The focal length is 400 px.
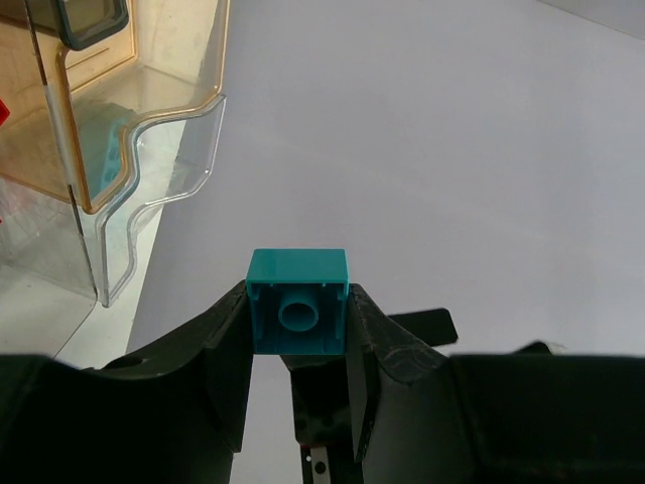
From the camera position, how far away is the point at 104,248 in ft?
0.661

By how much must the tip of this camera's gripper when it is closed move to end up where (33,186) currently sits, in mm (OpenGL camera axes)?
(-123, 44, -30)

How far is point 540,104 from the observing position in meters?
0.473

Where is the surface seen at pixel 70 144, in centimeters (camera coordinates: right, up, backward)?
(-9.8, 4.0, -15.7)

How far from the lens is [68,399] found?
1.61 inches

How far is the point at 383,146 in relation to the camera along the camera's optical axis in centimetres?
48.7

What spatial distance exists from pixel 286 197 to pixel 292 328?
38.4 centimetres

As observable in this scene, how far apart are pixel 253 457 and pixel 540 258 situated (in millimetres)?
483

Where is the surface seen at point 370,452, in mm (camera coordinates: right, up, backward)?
(11, -43, -81)

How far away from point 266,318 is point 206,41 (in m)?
0.227

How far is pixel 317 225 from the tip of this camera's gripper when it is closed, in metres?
0.359

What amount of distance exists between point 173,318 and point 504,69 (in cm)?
52.0

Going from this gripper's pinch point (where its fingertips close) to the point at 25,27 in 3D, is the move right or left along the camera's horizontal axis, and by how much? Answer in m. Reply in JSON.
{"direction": "left", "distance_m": 0.088}

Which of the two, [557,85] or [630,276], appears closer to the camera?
[557,85]

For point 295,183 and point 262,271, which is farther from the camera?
point 295,183

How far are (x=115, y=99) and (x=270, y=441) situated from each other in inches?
19.33

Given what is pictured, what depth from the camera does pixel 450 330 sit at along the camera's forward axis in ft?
0.741

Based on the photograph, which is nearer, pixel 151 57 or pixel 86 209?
pixel 86 209

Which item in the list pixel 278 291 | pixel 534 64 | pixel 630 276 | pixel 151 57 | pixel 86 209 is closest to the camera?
pixel 278 291

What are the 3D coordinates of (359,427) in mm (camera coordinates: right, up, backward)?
(10, -43, -93)

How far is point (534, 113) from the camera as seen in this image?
0.474 meters

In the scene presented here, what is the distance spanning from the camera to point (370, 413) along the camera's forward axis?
0.249ft

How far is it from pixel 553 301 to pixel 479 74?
30.4 cm

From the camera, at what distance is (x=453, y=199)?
496mm

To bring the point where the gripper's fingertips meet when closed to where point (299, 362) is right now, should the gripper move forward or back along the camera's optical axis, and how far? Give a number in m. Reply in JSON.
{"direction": "forward", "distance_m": 0.076}

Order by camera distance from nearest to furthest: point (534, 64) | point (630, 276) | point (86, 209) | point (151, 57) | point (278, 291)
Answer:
point (278, 291) < point (86, 209) < point (151, 57) < point (534, 64) < point (630, 276)

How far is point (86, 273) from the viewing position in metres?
0.215
